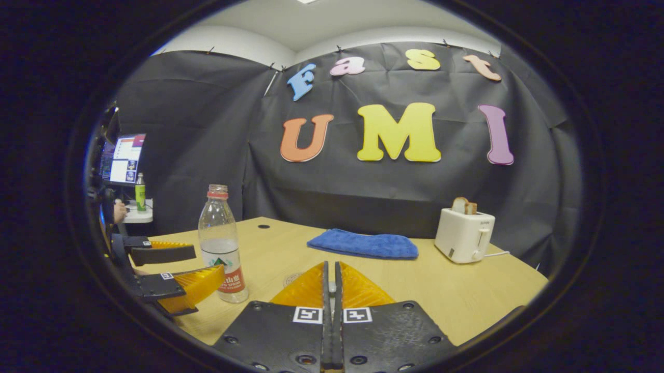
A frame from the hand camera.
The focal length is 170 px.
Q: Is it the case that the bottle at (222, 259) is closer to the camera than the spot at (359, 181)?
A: Yes
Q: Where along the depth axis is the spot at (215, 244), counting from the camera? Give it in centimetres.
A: Roughly 19.2 centimetres
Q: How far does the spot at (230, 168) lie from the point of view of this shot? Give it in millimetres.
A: Roughly 1042 millimetres
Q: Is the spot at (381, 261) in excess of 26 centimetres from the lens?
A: Yes
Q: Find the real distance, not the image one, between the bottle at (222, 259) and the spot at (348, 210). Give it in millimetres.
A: Roughly 674 millimetres
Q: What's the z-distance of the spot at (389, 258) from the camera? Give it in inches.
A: Roughly 18.6 inches
